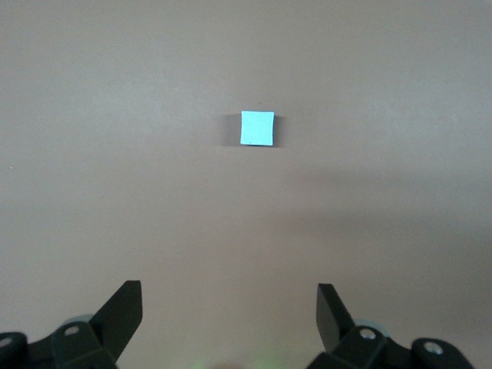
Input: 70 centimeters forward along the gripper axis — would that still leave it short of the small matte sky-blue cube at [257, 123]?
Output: Nope
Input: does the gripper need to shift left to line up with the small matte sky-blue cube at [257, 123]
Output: Nope
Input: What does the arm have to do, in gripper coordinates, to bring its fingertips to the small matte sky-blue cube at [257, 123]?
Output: Right: 2.6 centimeters, then up: 14.6 centimeters, then forward: 39.7 centimeters
